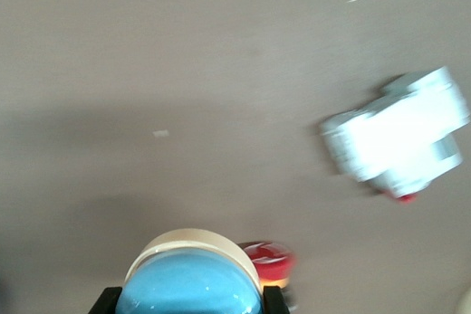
Question: Which side of the push button @ (265, 258), left or right, should a spoon go if it must sit between the push button @ (265, 258) and the bell @ (190, 312) in the picture?
Answer: left

Question: If the white breaker @ (398, 135) were shoved to the right across the picture, would it head toward the edge or the middle?
Answer: the edge

Question: Suppose something hits the bell @ (190, 312) on the side next to the push button @ (265, 258). Does the bell @ (190, 312) move left or right in the image?
Answer: left

Question: Rotating the image by a full turn, which half holds the white breaker @ (398, 135), right or left?
Answer: right

Question: At a constant speed, which of the white breaker @ (398, 135) or the bell @ (190, 312) would the camera reach later if heading straight for it?
Answer: the white breaker

Question: In a depth map where nearer surfaces are rendered brighter, which of the push button @ (265, 258) or the bell @ (190, 312) would appear brighter?
Answer: the bell

